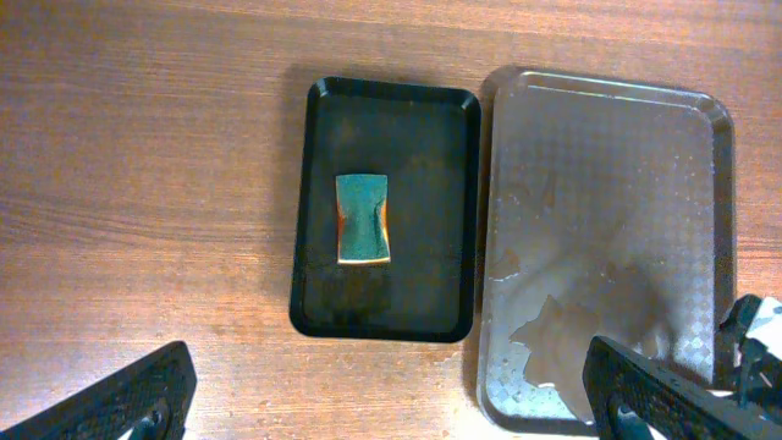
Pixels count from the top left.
* **which bigger the green sponge vs the black tray at (x=397, y=130):** black tray
* **width of the black tray at (x=397, y=130) in scene (cm):** 20.1
* **width of the green sponge in scene (cm):** 4.9
